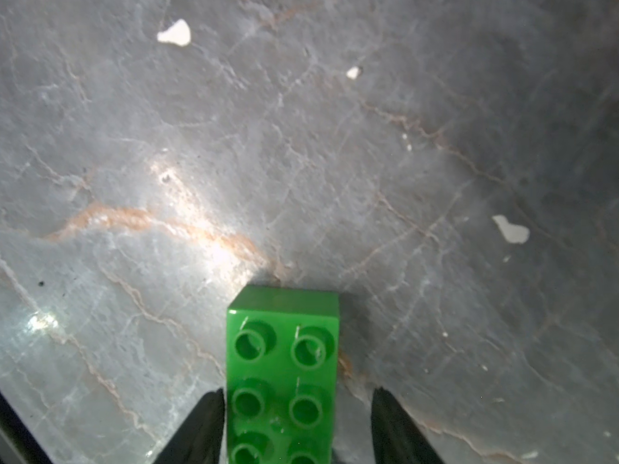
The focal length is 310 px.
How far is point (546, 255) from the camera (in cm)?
9.3
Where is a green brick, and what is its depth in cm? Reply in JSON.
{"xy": [280, 323], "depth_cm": 8.6}
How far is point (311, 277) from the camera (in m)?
0.102
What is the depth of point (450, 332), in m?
0.100
